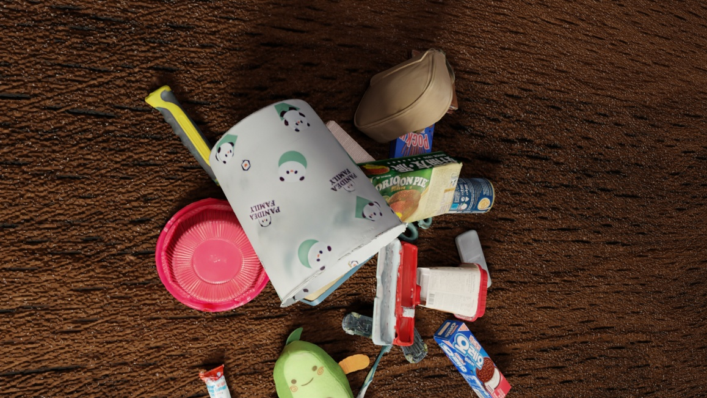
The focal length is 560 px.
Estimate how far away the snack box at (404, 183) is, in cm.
104.1
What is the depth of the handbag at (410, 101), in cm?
103.9
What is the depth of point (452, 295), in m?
1.084
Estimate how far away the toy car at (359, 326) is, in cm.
108.3
